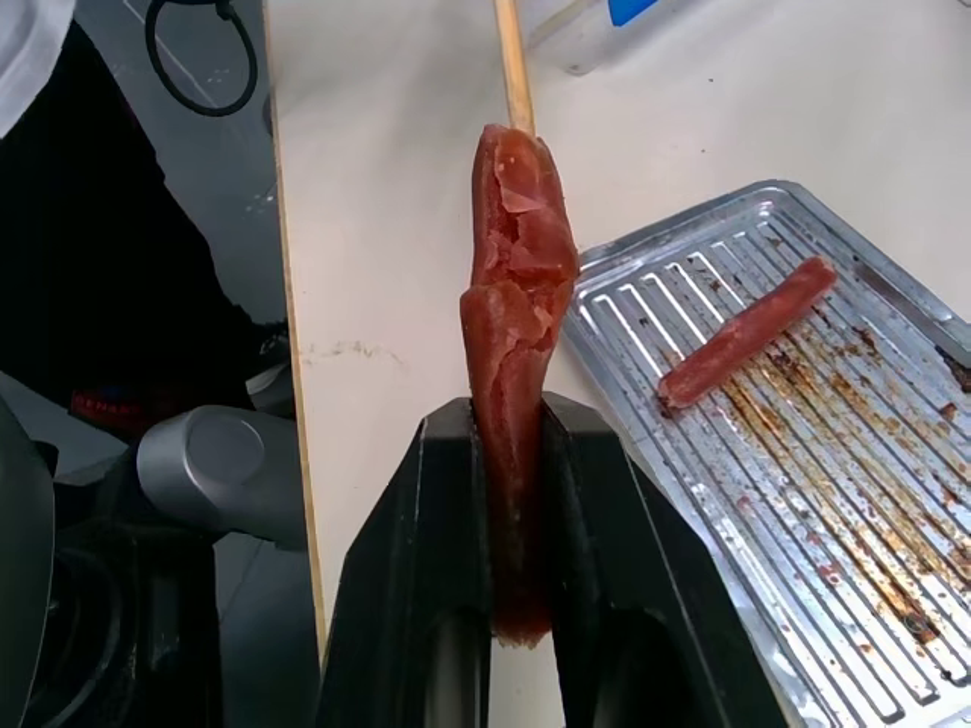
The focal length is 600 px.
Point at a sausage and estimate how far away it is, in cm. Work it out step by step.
Location: (744, 334)
Opposite edges: (661, 404), (830, 265)
Size in pixels = √((830 − 661)² + (404 − 265)²) = 219 px
Real size ≈ 9.0 cm
Distance from the camera = focal length × real size ÷ size in pixels = 600 × 9.0 ÷ 219 = 24.7 cm
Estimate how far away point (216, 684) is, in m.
0.341
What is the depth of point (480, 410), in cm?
8.3
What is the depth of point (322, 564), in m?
0.241
